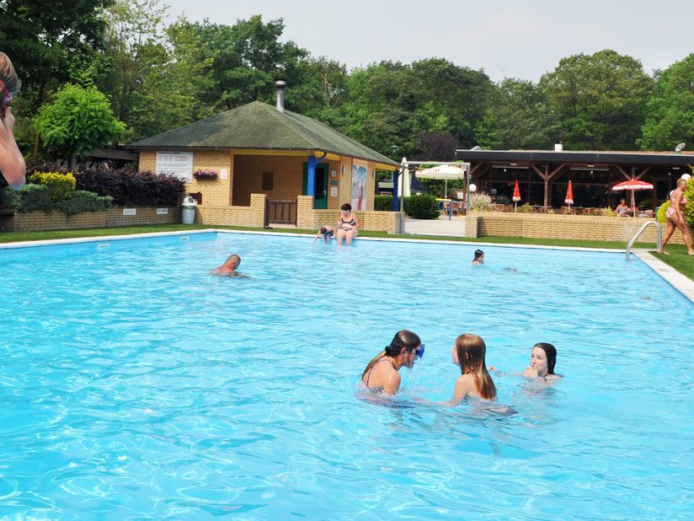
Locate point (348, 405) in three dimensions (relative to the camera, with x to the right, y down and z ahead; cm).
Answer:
(-1, 131, 747)

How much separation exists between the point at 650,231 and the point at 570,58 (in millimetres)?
54308

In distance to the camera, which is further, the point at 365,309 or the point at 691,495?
the point at 365,309

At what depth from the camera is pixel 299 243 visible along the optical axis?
969 inches

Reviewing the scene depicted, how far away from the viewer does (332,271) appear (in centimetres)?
1794

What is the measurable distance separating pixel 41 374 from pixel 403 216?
2164 centimetres

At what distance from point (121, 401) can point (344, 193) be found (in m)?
31.2

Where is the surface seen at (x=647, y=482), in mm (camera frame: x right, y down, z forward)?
(2057, 1523, 5985)

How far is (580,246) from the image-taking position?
983 inches

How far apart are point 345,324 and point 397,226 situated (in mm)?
17254

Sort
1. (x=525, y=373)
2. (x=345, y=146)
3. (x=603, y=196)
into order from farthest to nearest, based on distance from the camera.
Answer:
(x=603, y=196) → (x=345, y=146) → (x=525, y=373)

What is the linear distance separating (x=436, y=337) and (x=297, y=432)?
4.78 meters

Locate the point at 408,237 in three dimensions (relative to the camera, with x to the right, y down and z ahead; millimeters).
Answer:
(1954, -786, 26194)

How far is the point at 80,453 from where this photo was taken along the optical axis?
5.65 metres

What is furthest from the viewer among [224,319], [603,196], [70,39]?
[603,196]

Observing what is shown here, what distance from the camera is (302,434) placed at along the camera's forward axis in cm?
654

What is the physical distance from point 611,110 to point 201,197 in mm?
55518

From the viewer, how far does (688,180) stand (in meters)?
27.0

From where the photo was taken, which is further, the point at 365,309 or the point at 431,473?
the point at 365,309

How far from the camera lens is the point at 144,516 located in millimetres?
4625

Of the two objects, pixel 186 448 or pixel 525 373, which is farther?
pixel 525 373

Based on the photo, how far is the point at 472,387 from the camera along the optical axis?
7346mm

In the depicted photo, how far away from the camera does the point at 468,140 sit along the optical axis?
74.4 metres
